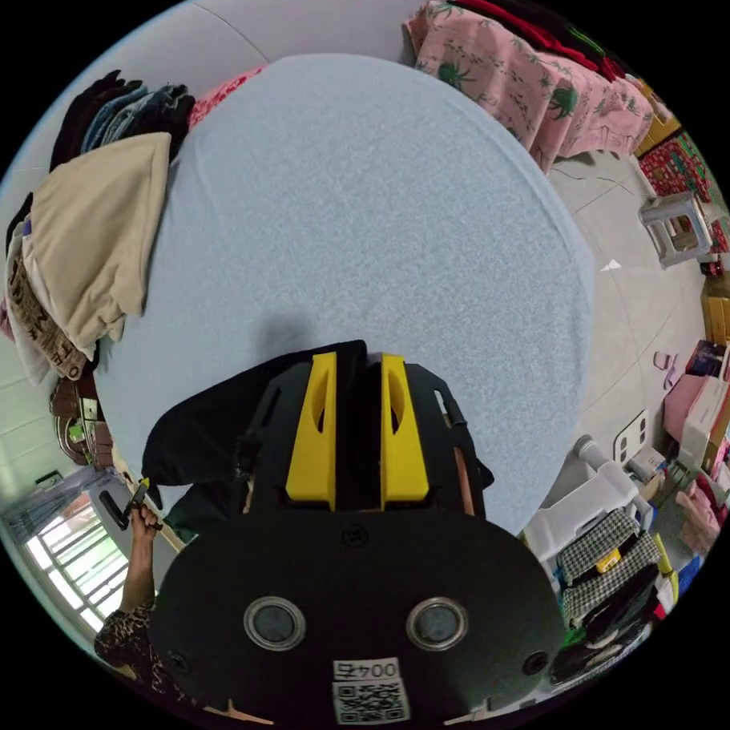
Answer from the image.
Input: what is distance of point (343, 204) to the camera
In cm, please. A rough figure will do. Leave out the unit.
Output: 18
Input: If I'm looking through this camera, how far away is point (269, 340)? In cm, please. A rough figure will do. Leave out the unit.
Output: 23
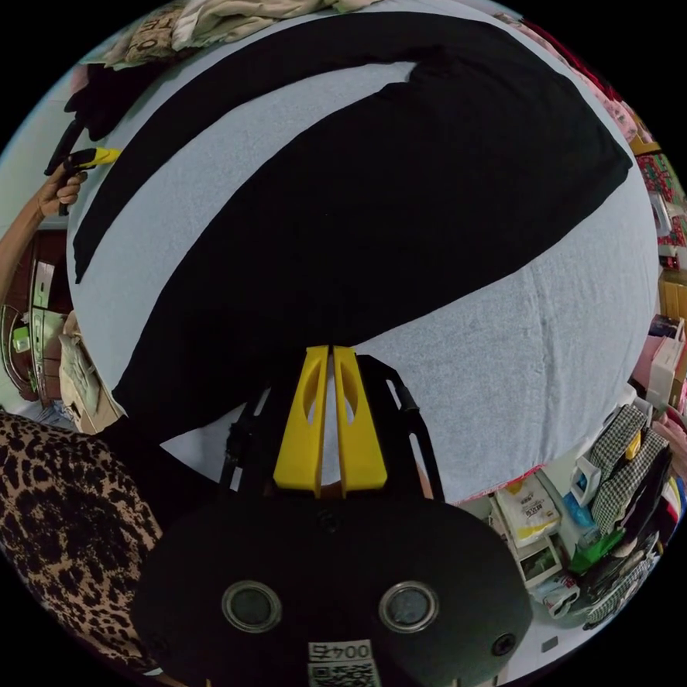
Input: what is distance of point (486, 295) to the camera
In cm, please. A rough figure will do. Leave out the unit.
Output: 19
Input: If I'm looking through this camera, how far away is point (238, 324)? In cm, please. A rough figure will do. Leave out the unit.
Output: 22
